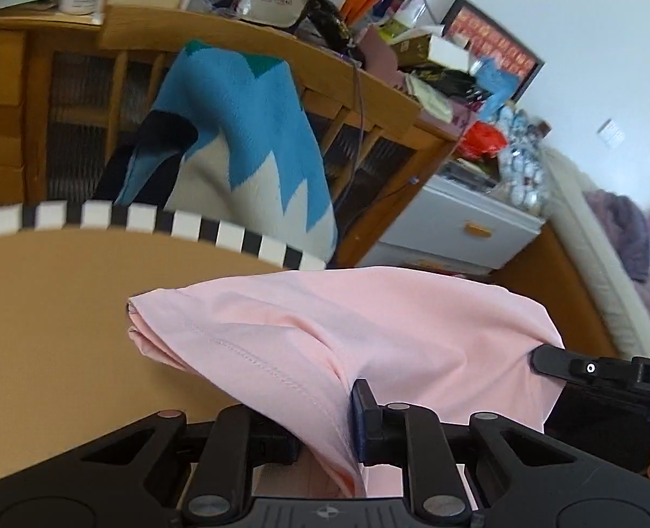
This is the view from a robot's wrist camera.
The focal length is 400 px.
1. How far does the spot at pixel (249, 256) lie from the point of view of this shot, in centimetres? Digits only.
37
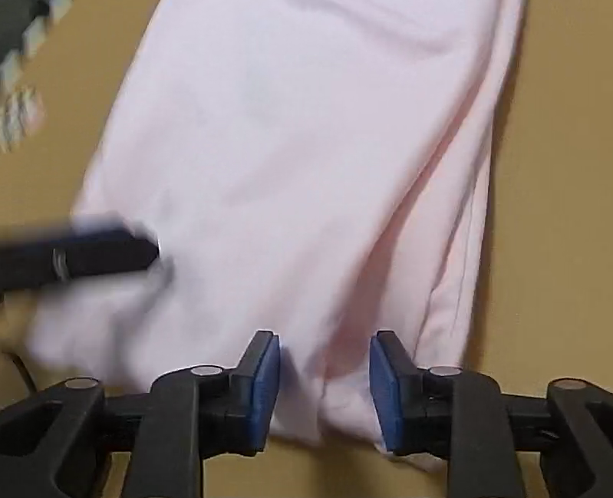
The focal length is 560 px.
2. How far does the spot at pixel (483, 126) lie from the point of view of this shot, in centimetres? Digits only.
20
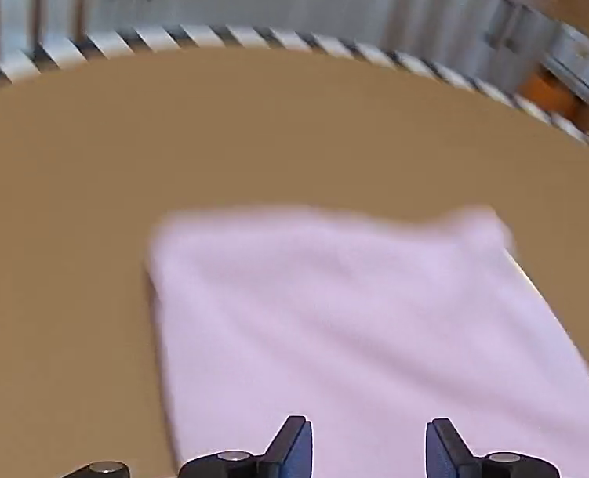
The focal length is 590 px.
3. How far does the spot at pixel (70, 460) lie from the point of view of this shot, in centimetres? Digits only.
20
